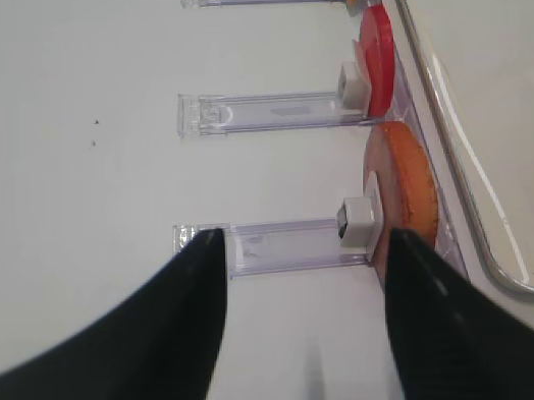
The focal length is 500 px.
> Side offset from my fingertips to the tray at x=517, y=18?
20.1 cm to the right
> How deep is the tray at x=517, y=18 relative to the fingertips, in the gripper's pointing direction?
36.9 cm
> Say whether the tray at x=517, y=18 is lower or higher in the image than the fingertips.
higher
